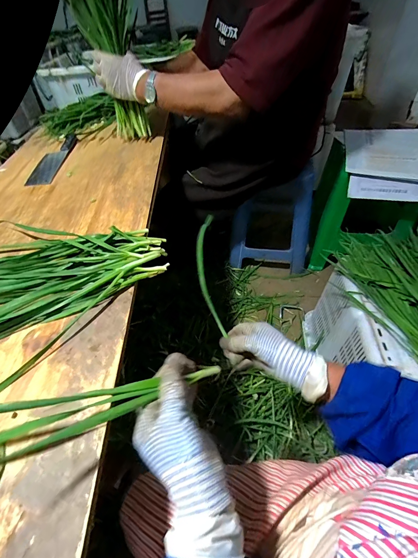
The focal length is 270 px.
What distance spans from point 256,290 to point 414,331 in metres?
0.64

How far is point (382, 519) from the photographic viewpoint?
0.20 meters

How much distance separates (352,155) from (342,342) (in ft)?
2.07

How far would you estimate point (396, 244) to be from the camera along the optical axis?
753 millimetres

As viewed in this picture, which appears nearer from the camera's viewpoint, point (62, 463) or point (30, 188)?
point (62, 463)

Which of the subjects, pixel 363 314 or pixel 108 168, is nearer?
pixel 363 314

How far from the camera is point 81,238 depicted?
17.85 inches

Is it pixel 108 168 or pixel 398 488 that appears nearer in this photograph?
pixel 398 488

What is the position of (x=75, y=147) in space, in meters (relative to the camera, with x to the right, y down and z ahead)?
(-0.403, -0.399, 0.820)

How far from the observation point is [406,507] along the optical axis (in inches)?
7.87

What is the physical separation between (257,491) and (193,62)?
113.0 centimetres

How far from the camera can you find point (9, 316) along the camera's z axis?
391 millimetres

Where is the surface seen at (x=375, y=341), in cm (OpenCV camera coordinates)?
(36.0, 13.5, 58.8)

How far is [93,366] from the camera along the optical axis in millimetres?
335

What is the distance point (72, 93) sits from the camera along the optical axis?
1.17 m

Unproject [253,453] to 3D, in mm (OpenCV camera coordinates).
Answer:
(125, 485, 756)

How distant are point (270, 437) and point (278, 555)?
0.51 m

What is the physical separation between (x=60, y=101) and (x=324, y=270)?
136.3 cm

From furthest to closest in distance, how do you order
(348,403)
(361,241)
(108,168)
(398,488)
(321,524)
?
(361,241), (108,168), (348,403), (321,524), (398,488)

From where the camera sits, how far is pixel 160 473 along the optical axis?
247 millimetres

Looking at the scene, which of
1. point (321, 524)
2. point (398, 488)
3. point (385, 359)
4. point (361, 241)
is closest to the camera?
point (398, 488)

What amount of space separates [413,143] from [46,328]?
1226 millimetres

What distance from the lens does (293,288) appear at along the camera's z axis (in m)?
1.16
